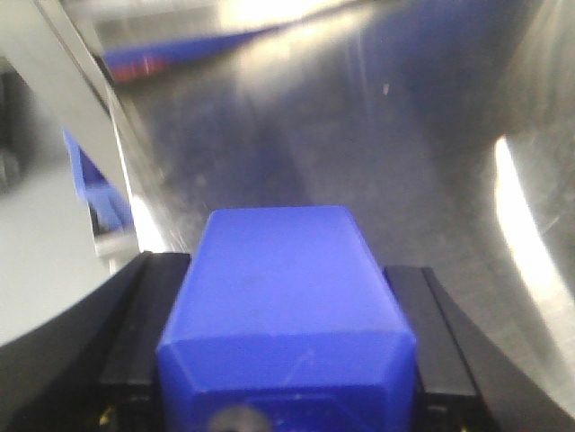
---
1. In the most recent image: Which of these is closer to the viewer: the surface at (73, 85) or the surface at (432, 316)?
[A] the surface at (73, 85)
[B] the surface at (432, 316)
[B] the surface at (432, 316)
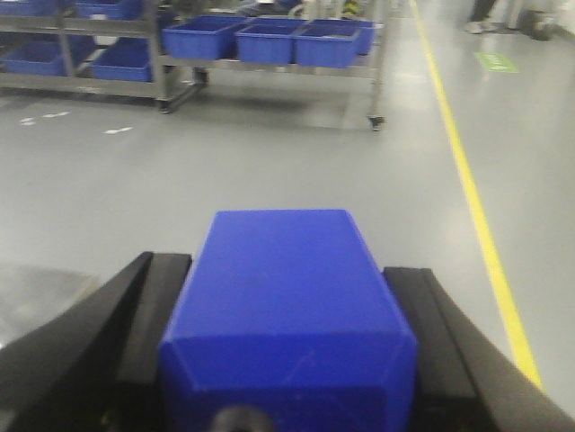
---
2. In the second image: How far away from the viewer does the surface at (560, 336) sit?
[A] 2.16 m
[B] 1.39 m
[B] 1.39 m
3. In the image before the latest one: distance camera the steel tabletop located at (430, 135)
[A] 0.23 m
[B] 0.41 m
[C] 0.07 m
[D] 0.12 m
[B] 0.41 m
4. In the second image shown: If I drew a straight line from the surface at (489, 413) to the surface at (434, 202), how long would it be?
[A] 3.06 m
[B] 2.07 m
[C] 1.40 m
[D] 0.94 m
[B] 2.07 m
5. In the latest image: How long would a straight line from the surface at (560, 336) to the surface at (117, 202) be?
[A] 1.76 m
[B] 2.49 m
[A] 1.76 m
